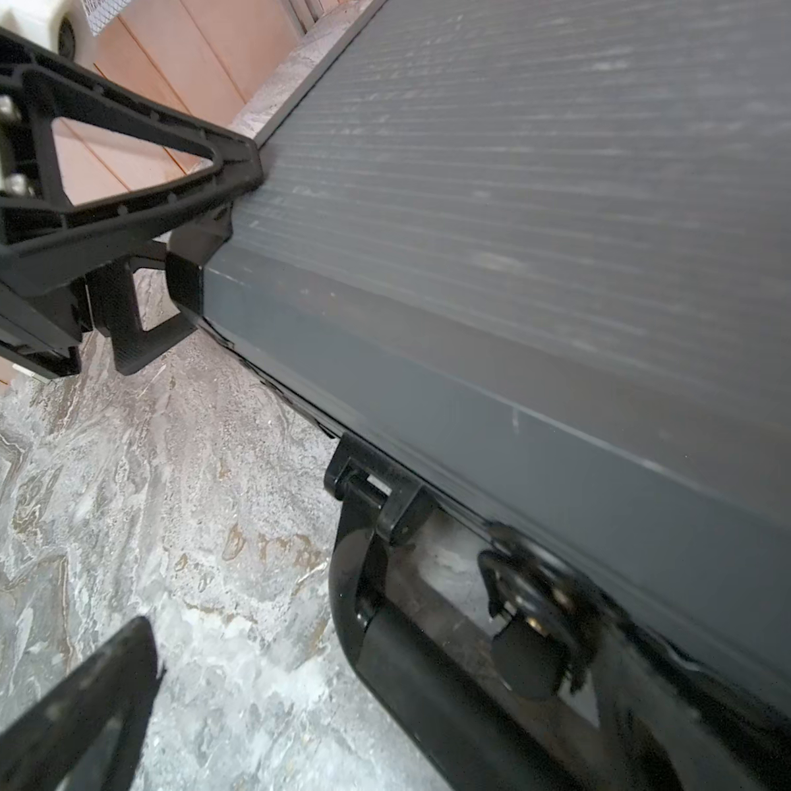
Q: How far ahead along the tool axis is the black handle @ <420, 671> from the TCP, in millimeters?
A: Estimated 20 mm.
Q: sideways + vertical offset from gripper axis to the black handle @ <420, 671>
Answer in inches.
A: It's 0.5 in to the right and 1.6 in down.
